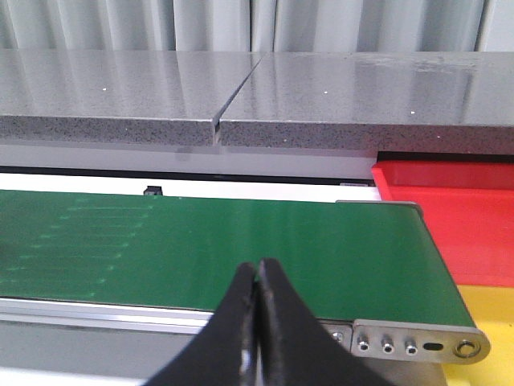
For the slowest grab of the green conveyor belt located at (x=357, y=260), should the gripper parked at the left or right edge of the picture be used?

Left

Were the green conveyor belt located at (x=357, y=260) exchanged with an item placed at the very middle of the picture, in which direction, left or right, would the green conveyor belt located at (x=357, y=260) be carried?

Left

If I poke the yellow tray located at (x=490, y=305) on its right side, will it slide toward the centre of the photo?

Yes

